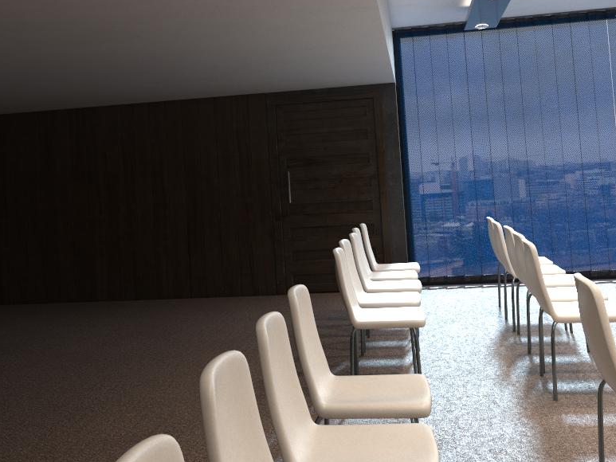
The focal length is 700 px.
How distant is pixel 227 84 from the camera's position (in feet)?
24.6

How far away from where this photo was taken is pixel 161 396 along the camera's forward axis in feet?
15.5

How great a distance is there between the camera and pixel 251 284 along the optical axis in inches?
339

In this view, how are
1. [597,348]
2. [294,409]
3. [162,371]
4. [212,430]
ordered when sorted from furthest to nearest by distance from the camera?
[162,371]
[597,348]
[294,409]
[212,430]

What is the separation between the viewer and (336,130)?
27.4 ft

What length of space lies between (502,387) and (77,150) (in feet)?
20.7

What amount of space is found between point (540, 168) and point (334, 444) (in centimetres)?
654

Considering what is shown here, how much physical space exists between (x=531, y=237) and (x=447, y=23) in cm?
276

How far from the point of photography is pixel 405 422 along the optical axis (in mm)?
3964

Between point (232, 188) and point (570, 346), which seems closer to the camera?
point (570, 346)

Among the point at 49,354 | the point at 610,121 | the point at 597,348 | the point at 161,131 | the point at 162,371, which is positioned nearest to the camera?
the point at 597,348

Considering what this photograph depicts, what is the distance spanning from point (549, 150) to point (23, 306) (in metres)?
6.72

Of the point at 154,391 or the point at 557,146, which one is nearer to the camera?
the point at 154,391

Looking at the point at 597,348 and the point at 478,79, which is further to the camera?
the point at 478,79

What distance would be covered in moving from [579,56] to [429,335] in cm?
418

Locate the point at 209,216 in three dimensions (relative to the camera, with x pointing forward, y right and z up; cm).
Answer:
(863, -122, 19)

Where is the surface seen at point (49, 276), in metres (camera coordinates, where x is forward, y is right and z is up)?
(9.01, -3.29, -0.56)

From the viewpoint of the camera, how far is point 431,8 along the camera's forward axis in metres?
7.41

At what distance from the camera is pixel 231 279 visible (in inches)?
341

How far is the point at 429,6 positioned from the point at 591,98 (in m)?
2.31

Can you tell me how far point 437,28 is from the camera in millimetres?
8266

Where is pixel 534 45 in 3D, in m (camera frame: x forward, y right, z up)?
(8.13, 2.70, 2.21)

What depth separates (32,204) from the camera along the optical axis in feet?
29.4
